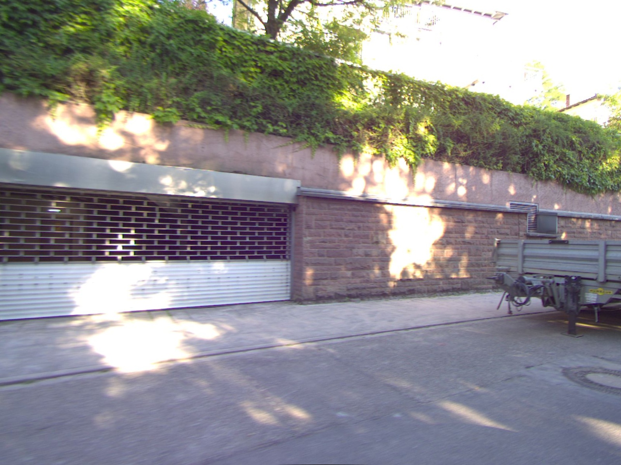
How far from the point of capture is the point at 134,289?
7153 millimetres

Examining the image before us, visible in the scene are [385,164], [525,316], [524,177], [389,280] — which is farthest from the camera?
[524,177]

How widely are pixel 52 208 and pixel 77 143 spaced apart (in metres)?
7.41

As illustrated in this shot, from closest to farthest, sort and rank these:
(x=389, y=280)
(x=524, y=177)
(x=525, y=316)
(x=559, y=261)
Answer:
(x=559, y=261), (x=525, y=316), (x=389, y=280), (x=524, y=177)

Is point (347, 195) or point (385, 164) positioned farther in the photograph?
point (385, 164)

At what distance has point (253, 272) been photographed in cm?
824

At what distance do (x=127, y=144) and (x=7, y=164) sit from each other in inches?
70.8

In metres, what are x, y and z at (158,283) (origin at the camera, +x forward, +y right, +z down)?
(7.35, -2.87, 0.93)

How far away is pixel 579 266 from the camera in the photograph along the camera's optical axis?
6.09 metres

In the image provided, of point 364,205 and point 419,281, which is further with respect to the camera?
point 419,281

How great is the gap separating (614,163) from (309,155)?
13.5 metres

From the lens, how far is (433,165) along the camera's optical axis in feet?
35.4

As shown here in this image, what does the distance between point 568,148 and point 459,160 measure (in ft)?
16.2

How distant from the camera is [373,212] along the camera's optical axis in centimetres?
908

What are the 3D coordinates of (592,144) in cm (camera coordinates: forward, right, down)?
(1405, 1065, -321)

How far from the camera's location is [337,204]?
28.3 feet

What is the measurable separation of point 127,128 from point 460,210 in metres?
8.31

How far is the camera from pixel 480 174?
38.2 ft

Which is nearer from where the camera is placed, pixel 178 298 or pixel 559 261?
pixel 559 261

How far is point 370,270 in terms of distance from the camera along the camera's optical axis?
903 centimetres

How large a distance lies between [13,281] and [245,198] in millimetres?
4122

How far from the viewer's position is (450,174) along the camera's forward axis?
1110 cm

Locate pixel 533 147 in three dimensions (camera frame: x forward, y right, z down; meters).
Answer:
(12.56, 7.50, -2.76)
